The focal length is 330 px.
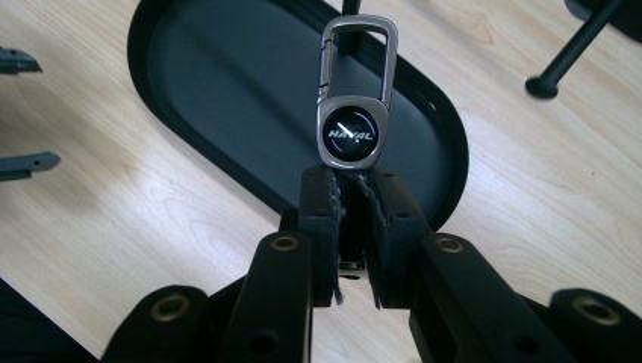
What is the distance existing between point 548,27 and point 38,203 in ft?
1.548

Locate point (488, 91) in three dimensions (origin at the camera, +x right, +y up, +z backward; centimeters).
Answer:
(14.7, 7.9, -28.6)

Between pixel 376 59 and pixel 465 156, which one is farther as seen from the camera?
pixel 376 59

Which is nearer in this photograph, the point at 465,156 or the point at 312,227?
the point at 312,227

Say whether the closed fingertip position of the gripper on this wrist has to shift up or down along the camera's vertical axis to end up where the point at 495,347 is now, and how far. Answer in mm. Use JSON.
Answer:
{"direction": "down", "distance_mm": 17}

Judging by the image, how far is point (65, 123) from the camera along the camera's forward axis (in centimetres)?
28.5

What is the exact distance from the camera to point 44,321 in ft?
0.917

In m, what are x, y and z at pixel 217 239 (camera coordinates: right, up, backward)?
(-0.088, -0.050, -0.280)

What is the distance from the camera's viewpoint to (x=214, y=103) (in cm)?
28.4

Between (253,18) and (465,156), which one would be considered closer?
(465,156)

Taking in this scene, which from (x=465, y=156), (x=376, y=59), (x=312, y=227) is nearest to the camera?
(x=312, y=227)

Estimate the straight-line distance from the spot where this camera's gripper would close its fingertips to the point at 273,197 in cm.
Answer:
17.5

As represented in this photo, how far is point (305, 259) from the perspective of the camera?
0.224 ft

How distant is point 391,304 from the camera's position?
0.266 ft

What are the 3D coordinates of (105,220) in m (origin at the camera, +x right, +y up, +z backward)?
(-0.185, -0.033, -0.281)

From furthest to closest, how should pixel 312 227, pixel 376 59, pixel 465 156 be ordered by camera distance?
pixel 376 59
pixel 465 156
pixel 312 227

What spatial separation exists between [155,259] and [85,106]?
147 mm

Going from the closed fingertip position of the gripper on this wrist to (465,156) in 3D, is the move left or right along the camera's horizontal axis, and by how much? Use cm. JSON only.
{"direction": "right", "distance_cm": 10.4}

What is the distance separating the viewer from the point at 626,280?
278 millimetres

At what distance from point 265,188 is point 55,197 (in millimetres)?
183

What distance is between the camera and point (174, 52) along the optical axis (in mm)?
285

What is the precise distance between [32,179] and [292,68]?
245mm

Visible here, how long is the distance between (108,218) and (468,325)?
12.13 inches

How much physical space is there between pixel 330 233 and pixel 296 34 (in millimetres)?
250

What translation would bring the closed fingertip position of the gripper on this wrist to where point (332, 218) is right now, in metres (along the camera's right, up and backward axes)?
(-0.006, -0.002, 0.033)

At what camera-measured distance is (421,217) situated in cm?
7.8

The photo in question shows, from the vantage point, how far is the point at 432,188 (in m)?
0.280
